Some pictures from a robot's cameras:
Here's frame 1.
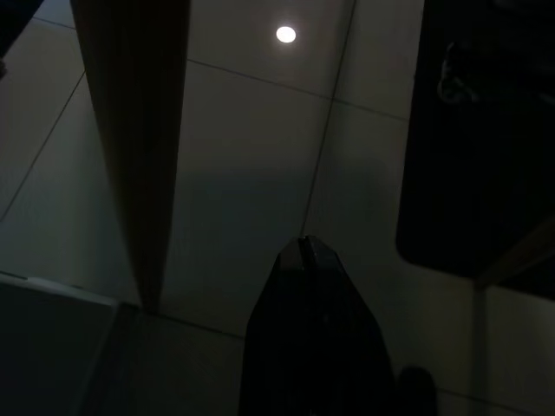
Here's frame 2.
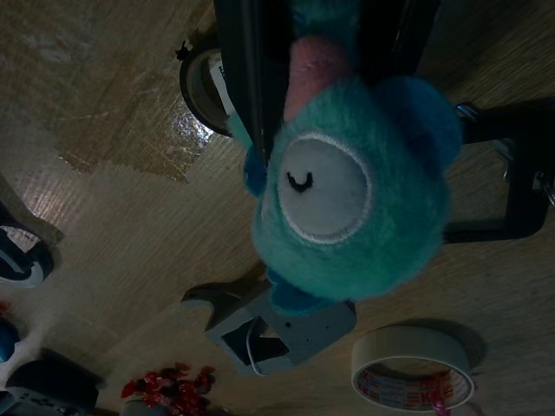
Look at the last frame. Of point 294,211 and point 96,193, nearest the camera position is point 294,211.
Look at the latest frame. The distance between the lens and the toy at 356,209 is 0.06 meters.
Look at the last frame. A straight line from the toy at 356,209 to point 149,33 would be 0.13 meters long.
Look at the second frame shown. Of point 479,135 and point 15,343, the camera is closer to point 479,135.
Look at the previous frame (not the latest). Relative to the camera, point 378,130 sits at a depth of 0.86 meters.
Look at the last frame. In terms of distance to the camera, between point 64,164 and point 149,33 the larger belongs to point 64,164.
